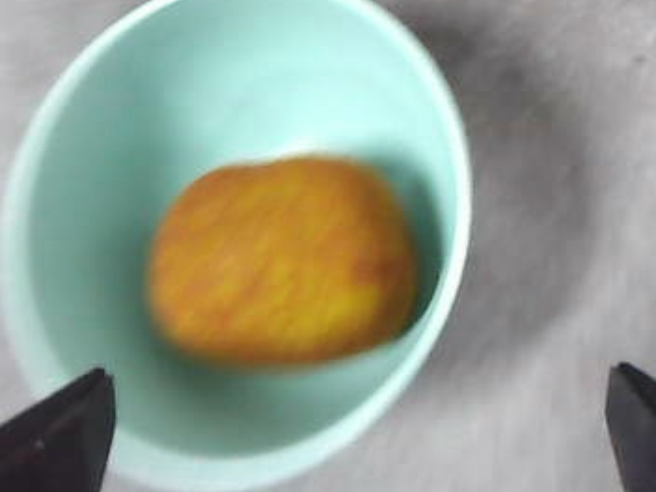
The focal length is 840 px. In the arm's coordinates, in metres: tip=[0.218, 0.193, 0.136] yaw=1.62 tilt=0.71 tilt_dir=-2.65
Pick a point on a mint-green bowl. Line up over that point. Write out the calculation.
Mint-green bowl: at (250, 66)
Going straight down, the gripper lands at: (503, 405)
Offset right in the image ≈ -0.063 m
Offset up in the image ≈ 0.093 m
Image right, in the arm's axes = (cos(yaw), sin(yaw)) = (cos(1.62), sin(1.62)) = (-0.049, 0.999)
Image up, in the arm's axes = (-sin(yaw), cos(yaw)) = (-0.999, -0.049)
Move = offset right · image right + offset up · image up = -0.063 · (-0.049, 0.999) + 0.093 · (-0.999, -0.049) = (-0.090, -0.067) m
New position = tip + move = (0.218, 0.193) + (-0.090, -0.067) = (0.128, 0.126) m
Length of the move = √((-0.090)² + (-0.067)²) = 0.112 m
Lined up before moving (within 0.02 m)? 0.112 ≥ 0.02, so no
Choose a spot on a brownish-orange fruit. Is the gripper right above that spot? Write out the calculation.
Brownish-orange fruit: at (282, 261)
Going straight down, the gripper lands at: (503, 405)
Offset right in the image ≈ -0.044 m
Offset up in the image ≈ 0.033 m
Image right, in the arm's axes = (cos(yaw), sin(yaw)) = (cos(1.62), sin(1.62)) = (-0.049, 0.999)
Image up, in the arm's axes = (-sin(yaw), cos(yaw)) = (-0.999, -0.049)
Move = offset right · image right + offset up · image up = -0.044 · (-0.049, 0.999) + 0.033 · (-0.999, -0.049) = (-0.031, -0.046) m
New position = tip + move = (0.218, 0.193) + (-0.031, -0.046) = (0.187, 0.147) m
Length of the move = √((-0.031)² + (-0.046)²) = 0.055 m
Lined up (within 0.02 m)? 0.055 ≥ 0.02, so no
